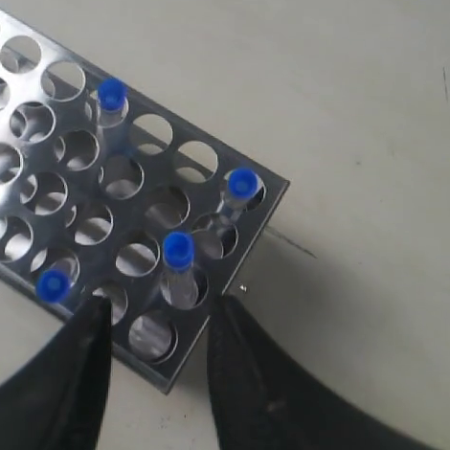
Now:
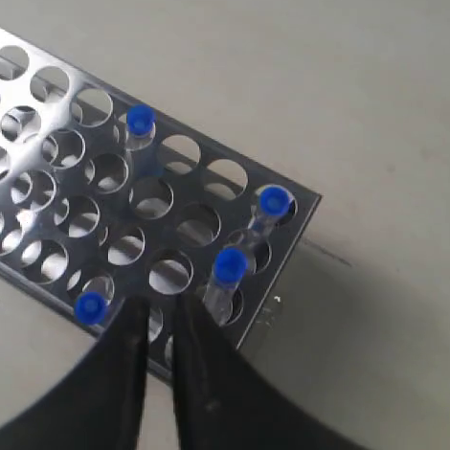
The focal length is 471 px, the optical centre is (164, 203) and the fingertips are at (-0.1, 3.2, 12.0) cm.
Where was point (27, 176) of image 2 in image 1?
out of view
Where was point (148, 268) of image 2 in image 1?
[115, 251]
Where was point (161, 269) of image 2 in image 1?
[128, 252]
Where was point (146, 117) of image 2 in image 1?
[118, 91]
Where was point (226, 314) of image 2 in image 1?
[192, 300]
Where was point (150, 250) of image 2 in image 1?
[118, 231]
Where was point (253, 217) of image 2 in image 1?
[222, 201]
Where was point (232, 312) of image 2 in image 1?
[197, 298]
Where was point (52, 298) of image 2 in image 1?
[14, 276]
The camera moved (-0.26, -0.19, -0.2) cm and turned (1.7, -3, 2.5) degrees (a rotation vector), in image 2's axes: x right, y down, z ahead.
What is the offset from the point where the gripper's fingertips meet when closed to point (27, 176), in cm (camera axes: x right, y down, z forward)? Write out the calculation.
Match in image 1: out of view, so can't triangulate
Depth by eye ≈ 23.3 cm
Right of the camera = (x - centre x) × depth / focal length = (27 - 164) × 23.3 / 471 = -6.8 cm
Down from the camera = (y - centre y) × depth / focal length = (176 - 203) × 23.3 / 471 = -1.3 cm
From the fingertips = (right, down, depth) - fingertips = (-6.8, -1.3, 23.3) - (-0.1, 3.2, 12.0) = (-6.7, -4.5, 11.3) cm
Would the fingertips close on that exact spot? no
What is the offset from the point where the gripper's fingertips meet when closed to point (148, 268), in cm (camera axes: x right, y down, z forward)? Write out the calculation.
Match in image 1: (115, 251)
Lens distortion: small
Corrected for the turn = (115, 251) rotated by (-1.7, 3, -2.5) degrees = (142, 267)
Shift in x = 142 - 148 = -6 px, too small to triangulate
Depth by eye ≈ 21.4 cm
Right of the camera = (x - centre x) × depth / focal length = (148 - 164) × 21.4 / 471 = -0.7 cm
Down from the camera = (y - centre y) × depth / focal length = (268 - 203) × 21.4 / 471 = 3.0 cm
From the fingertips = (right, down, depth) - fingertips = (-0.7, 3.0, 21.4) - (-0.1, 3.2, 12.0) = (-0.6, -0.2, 9.4) cm
Would the fingertips close on that exact spot? no
